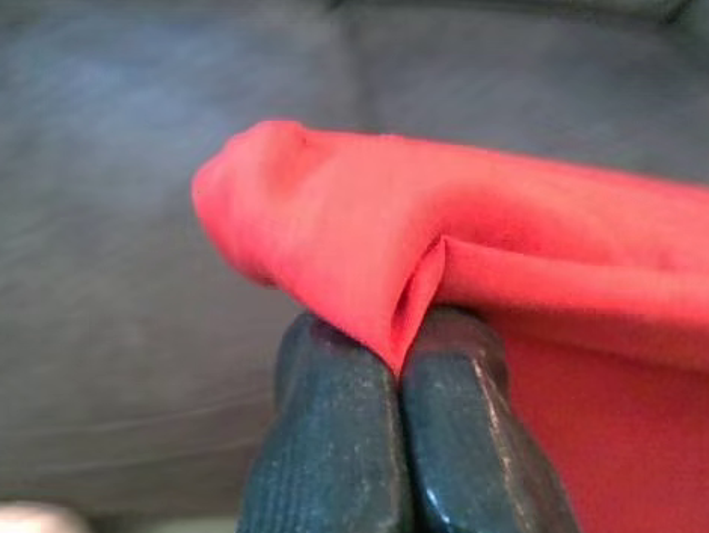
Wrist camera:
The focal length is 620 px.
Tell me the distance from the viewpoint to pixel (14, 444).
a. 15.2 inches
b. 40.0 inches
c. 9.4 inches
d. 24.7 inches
a.
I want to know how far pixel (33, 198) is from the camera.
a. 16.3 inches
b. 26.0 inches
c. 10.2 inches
a.
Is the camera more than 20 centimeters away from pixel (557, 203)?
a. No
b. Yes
a.
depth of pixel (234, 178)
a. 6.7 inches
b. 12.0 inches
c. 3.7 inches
c.
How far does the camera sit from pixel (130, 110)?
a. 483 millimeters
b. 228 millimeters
a.
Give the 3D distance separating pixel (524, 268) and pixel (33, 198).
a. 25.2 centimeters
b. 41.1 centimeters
b.
